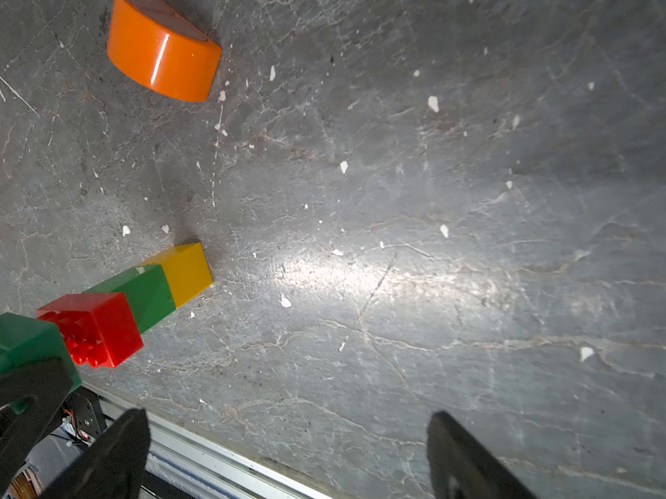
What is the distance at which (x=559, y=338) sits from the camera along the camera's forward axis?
0.175 meters

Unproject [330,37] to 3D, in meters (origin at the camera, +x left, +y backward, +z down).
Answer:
(0.002, -0.163, -0.097)

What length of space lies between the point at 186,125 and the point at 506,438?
26.0 centimetres

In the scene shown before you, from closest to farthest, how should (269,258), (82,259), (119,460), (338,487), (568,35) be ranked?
1. (119,460)
2. (568,35)
3. (269,258)
4. (338,487)
5. (82,259)

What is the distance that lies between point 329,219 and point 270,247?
0.048 meters

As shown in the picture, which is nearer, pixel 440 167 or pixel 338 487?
pixel 440 167

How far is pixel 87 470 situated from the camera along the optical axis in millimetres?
71

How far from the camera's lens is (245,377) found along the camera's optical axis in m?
0.277

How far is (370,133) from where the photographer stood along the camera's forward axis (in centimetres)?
17.3

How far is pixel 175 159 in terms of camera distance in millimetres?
226

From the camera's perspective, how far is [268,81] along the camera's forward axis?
182mm

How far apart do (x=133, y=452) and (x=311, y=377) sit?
16.5 centimetres

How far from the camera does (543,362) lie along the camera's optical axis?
0.182 meters

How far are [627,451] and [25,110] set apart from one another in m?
0.477

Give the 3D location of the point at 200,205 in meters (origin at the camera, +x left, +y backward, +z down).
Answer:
(0.096, -0.232, -0.030)

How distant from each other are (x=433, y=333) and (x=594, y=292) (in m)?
0.073

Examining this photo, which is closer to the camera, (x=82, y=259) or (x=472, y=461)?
(x=472, y=461)

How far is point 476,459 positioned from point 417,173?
11.8 cm

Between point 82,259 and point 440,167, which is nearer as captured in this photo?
point 440,167

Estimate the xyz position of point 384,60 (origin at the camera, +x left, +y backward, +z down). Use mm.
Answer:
(-23, -159, -83)

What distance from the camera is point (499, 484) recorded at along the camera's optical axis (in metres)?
0.078

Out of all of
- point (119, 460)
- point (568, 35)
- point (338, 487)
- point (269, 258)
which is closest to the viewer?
point (119, 460)

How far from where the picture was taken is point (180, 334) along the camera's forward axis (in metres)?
0.292
